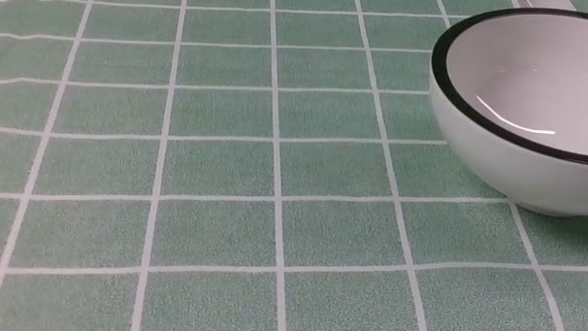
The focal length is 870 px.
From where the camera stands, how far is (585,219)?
0.351 m

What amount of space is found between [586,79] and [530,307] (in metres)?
0.115

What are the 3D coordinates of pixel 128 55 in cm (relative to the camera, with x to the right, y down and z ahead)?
(-8.0, -5.4, 43.2)

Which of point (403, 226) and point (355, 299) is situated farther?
point (403, 226)

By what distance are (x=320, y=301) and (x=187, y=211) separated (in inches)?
2.70

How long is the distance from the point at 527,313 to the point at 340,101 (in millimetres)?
144

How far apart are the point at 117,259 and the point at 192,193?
0.143ft

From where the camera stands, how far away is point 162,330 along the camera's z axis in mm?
299

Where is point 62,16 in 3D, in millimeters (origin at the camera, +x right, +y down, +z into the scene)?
(-119, -77, 460)

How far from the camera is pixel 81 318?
302mm

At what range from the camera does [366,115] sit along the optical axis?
0.401m

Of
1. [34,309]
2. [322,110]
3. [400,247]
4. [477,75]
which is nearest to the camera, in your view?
[34,309]

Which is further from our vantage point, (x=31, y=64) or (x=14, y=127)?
(x=31, y=64)

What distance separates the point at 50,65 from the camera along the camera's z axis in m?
0.423

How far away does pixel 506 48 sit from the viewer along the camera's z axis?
37.2 cm

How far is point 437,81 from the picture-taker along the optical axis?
32.9cm

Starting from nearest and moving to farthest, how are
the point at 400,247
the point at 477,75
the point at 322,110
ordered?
the point at 400,247, the point at 477,75, the point at 322,110

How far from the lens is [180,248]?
0.330m

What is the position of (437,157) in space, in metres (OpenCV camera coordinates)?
(0.063, -0.003, 0.380)

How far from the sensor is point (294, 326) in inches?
11.90

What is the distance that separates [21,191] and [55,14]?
14.3 cm

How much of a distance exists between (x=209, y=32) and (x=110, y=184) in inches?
5.06

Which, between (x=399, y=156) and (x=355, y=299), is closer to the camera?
(x=355, y=299)
